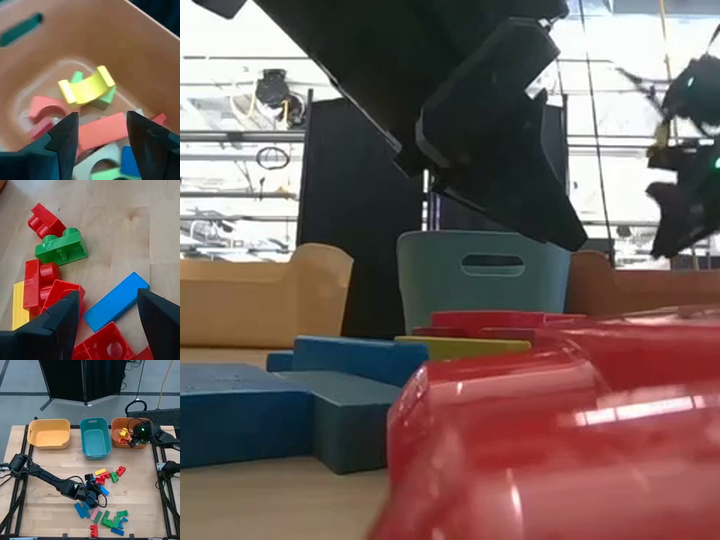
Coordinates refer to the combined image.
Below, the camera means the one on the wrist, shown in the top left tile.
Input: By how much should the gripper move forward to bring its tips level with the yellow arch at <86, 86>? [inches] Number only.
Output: 3.2
